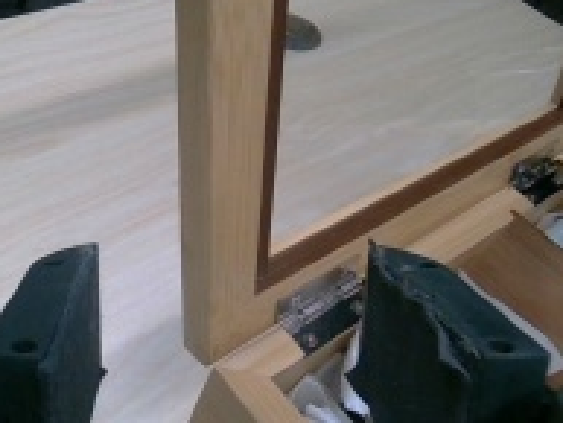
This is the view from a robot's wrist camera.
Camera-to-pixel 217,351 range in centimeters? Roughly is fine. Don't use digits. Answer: Eighteen centimetres.
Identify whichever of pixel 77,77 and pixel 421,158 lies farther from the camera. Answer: Pixel 77,77.
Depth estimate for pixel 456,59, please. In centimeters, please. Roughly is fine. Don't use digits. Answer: Twenty-three centimetres.
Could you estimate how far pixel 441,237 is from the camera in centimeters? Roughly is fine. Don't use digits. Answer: Twenty-five centimetres.
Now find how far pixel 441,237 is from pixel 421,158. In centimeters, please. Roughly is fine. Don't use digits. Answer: Three centimetres.
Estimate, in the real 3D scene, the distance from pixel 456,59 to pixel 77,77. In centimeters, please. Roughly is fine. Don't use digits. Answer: Twenty-three centimetres.
